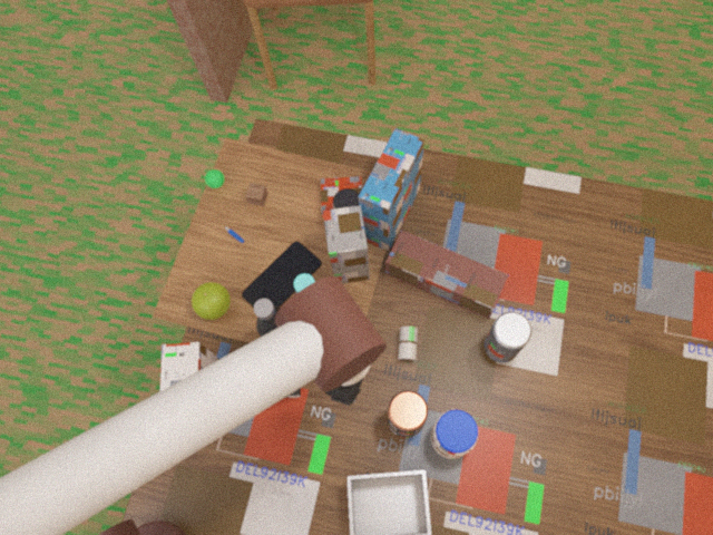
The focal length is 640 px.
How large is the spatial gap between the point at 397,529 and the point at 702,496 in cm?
53.4

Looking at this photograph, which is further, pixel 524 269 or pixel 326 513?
pixel 524 269

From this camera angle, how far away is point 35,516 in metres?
0.495

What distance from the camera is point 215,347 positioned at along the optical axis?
122.2cm

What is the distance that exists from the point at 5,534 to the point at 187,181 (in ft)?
6.398

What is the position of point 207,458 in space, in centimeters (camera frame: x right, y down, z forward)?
(-26.6, 34.3, 115.0)

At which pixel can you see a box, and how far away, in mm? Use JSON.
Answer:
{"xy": [347, 244], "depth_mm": 1101}

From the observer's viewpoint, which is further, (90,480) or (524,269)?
(524,269)

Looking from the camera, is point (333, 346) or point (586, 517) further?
point (586, 517)

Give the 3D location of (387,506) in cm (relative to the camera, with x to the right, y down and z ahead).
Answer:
(5.4, 41.6, 110.2)

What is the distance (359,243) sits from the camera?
1101 mm

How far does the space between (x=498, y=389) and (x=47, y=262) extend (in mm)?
1735

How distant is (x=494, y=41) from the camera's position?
248.5cm

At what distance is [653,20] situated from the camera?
248.5 cm

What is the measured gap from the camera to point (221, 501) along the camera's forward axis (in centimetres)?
112.4

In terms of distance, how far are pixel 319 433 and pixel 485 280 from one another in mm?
413

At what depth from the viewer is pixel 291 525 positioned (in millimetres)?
1103

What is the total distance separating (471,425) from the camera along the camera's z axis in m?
1.040

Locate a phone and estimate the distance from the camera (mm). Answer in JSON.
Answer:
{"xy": [282, 275], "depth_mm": 1254}
